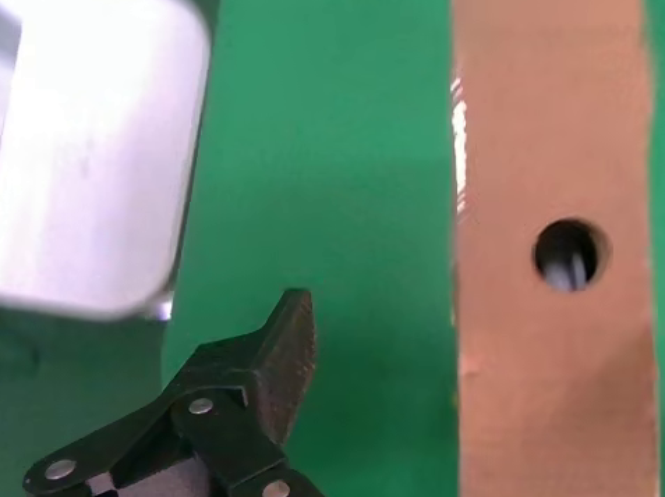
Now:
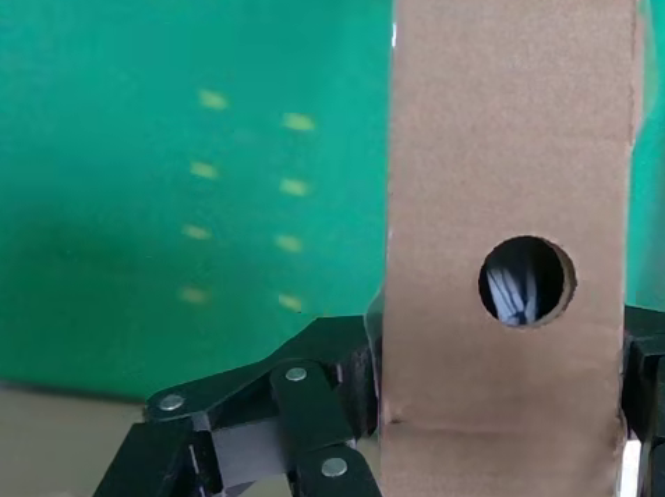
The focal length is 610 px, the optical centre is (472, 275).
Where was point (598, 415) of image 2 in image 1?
moved
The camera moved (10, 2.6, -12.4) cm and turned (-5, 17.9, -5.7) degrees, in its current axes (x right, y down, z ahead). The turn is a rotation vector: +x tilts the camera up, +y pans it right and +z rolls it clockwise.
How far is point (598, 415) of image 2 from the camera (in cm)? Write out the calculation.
In image 1: it moved, so can't triangulate
Estimated depth ~ 12.7 cm
